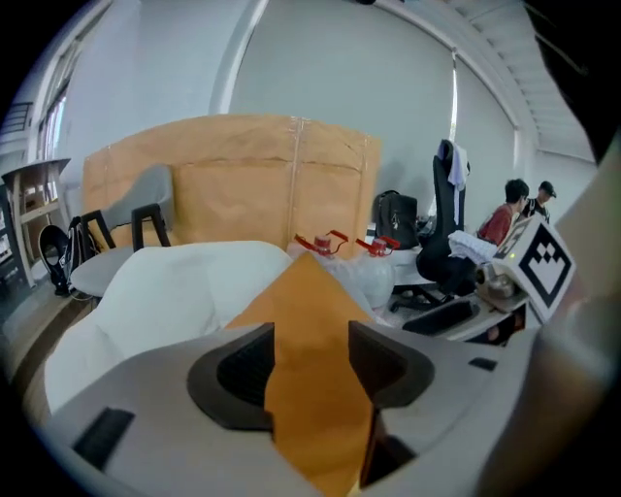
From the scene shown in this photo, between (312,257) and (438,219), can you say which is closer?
(312,257)

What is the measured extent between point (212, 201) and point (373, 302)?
0.866 m

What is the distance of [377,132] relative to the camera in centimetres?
76.3

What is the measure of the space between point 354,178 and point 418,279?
92.5 cm

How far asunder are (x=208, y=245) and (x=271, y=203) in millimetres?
424

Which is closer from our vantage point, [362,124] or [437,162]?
[437,162]

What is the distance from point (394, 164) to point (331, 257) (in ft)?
2.908

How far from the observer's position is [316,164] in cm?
60.1

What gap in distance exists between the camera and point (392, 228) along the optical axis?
88.0cm

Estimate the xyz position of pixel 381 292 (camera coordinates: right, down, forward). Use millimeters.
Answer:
(300, 187, 583)

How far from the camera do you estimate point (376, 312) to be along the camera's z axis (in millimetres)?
620

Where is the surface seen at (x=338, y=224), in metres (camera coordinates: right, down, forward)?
(0.131, -0.123, 0.721)

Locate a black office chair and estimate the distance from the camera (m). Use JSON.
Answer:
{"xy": [446, 224], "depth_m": 0.583}

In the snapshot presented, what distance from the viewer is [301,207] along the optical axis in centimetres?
66.7

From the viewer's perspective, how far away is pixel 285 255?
359 millimetres

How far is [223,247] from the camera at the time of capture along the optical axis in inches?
11.25

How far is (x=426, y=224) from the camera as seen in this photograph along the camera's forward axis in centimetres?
104.6

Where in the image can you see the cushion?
(310,312)

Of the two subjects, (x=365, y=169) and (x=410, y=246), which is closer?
(x=365, y=169)
